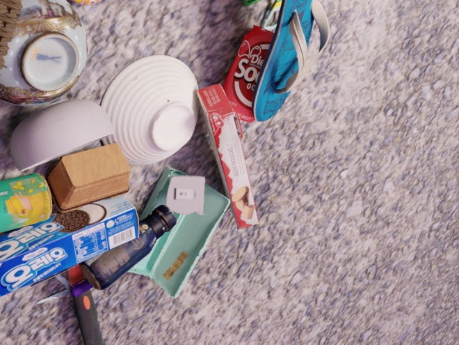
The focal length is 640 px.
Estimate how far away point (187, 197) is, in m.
0.990
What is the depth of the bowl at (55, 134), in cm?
82.8
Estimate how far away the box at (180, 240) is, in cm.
102.9
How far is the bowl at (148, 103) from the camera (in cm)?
94.2
